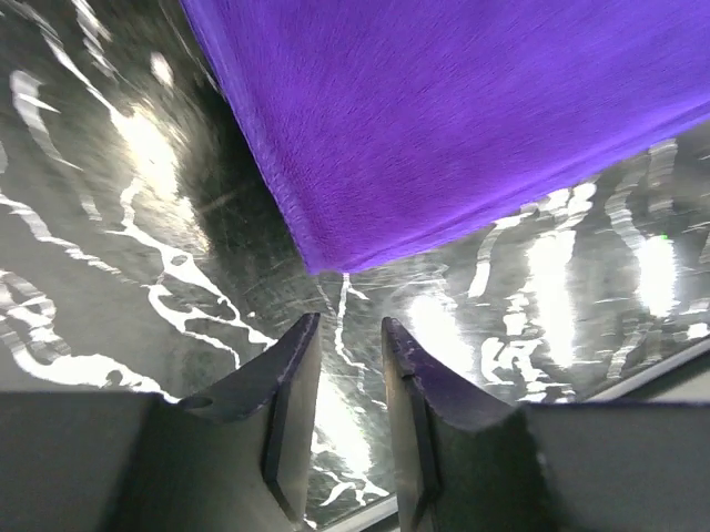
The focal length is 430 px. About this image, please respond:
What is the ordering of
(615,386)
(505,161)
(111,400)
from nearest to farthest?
(111,400)
(505,161)
(615,386)

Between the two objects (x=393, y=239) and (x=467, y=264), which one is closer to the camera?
(x=393, y=239)

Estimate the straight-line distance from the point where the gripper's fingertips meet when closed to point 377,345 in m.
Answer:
0.06

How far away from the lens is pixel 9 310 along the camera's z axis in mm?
156

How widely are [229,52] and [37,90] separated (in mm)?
62

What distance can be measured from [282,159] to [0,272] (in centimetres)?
10.8

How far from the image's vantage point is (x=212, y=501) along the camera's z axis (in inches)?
1.81

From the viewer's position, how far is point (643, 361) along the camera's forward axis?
0.28 metres

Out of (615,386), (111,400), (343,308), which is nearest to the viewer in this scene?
(111,400)

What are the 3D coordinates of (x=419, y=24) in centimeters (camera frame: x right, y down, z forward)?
(1.9, -7.3, 12.8)

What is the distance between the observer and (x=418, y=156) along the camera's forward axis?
0.483ft

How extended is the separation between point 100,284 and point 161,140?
0.197 ft

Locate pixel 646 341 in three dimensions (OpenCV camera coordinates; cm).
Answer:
(18.0, 4.5, 26.6)

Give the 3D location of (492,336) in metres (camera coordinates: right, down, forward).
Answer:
(0.071, 0.035, 0.227)

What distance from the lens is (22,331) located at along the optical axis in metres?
0.16

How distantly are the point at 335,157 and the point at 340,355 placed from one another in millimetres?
102

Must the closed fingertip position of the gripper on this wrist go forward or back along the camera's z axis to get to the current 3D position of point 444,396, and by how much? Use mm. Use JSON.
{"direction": "back", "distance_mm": 71}

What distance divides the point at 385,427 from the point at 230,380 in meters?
0.17

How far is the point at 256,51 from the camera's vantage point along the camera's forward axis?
0.388 ft

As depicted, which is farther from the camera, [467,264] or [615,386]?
[615,386]

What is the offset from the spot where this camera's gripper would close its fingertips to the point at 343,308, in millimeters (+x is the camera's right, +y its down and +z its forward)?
(-4, -2, 44)

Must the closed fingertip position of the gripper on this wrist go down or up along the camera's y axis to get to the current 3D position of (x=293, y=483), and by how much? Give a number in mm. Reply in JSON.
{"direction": "down", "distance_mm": 21}

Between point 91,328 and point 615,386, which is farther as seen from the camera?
point 615,386

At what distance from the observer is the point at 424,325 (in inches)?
8.29

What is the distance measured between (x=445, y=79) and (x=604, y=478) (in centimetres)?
13.2

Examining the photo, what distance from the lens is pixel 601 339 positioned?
9.95 inches

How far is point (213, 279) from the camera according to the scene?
0.560 feet
